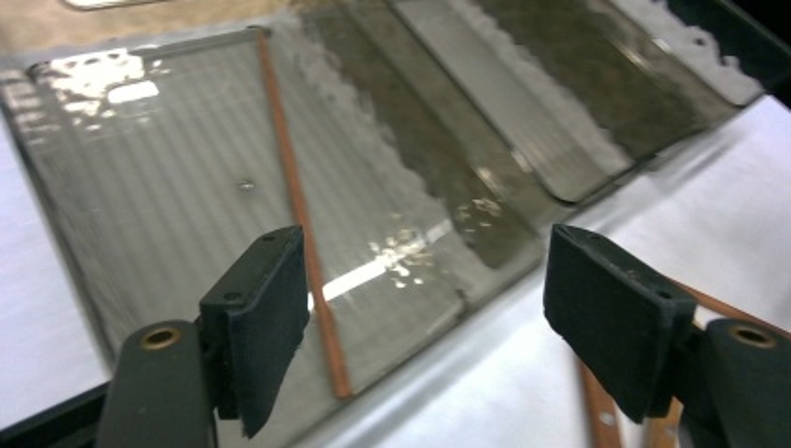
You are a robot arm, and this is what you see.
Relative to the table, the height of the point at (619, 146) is 21 mm.
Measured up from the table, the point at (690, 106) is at 63 mm.
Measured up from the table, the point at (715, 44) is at 48 mm.
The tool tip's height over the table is 111 mm.
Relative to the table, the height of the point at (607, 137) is 20 mm.
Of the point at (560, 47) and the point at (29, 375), the point at (29, 375) is lower.
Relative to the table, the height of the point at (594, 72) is 46 mm.
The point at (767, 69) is 58 mm above the table.
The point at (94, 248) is 0 mm above the table.
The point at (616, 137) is 25 mm above the table.
